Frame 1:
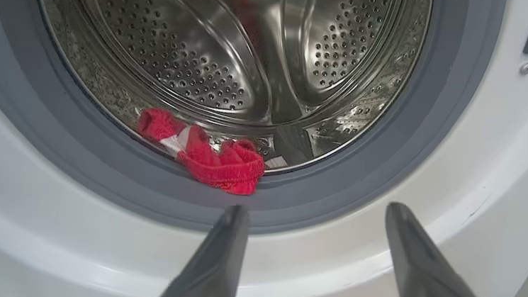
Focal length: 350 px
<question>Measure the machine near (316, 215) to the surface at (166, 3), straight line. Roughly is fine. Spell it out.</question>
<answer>Four hundred forty millimetres</answer>
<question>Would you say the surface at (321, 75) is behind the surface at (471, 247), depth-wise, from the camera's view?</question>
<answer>Yes</answer>
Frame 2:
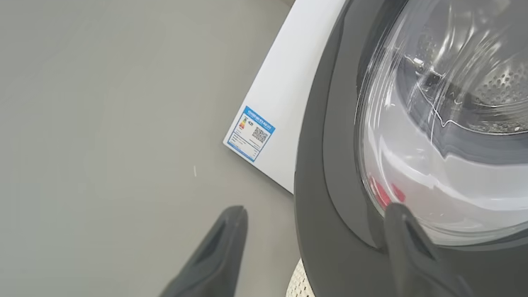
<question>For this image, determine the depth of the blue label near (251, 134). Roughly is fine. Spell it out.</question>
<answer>Seven hundred twenty-four millimetres</answer>
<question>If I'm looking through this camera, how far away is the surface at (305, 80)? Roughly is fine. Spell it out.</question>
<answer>Five hundred ninety-six millimetres</answer>
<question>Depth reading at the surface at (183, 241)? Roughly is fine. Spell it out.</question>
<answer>Six hundred thirty-one millimetres</answer>
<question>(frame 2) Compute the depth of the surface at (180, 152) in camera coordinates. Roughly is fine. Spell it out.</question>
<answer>Seven hundred fifty-seven millimetres</answer>
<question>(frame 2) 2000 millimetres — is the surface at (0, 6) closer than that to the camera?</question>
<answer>Yes</answer>
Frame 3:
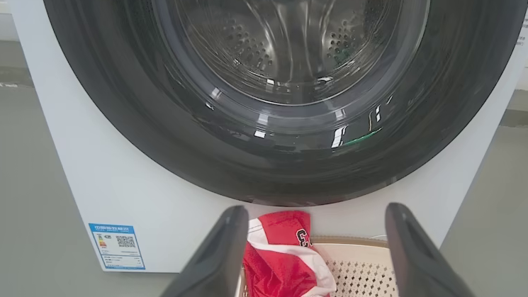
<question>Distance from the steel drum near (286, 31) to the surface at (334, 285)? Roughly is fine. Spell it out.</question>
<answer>Three hundred ninety-five millimetres</answer>
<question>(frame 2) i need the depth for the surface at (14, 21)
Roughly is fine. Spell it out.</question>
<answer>Eight hundred twenty-one millimetres</answer>
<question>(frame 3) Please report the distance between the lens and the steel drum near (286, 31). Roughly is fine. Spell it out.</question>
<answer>Four hundred thirty-nine millimetres</answer>
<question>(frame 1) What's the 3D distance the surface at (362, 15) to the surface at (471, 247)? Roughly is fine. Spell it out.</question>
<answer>Four hundred nineteen millimetres</answer>
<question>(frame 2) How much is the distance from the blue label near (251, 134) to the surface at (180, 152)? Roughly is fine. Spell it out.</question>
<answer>One hundred fifty-six millimetres</answer>
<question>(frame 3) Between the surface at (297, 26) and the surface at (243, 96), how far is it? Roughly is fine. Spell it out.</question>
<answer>One hundred fifteen millimetres</answer>
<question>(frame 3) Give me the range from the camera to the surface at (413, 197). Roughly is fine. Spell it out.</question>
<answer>Five hundred thirty-two millimetres</answer>
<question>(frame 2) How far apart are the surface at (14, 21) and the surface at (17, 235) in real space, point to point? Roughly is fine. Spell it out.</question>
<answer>Five hundred nine millimetres</answer>
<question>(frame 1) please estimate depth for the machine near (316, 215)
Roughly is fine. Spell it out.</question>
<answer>Three hundred fourteen millimetres</answer>
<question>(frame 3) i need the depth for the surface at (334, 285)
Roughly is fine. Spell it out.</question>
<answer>Five hundred thirty-nine millimetres</answer>
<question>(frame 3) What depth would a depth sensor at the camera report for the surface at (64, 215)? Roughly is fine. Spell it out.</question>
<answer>Eight hundred thirty-one millimetres</answer>
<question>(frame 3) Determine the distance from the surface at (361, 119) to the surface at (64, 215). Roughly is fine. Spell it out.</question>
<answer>Seven hundred seventeen millimetres</answer>
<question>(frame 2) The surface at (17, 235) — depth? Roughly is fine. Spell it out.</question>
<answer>Five hundred forty-seven millimetres</answer>
